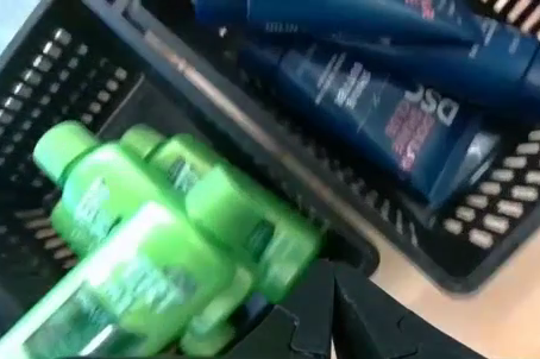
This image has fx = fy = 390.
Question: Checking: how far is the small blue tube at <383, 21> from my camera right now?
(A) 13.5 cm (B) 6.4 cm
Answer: (A)

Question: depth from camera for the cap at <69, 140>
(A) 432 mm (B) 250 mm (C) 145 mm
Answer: (C)

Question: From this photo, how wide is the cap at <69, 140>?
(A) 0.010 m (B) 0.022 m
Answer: (B)

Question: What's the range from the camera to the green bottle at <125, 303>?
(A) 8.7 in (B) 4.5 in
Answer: (B)

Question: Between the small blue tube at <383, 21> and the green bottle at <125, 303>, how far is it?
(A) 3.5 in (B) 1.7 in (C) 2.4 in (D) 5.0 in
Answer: (D)

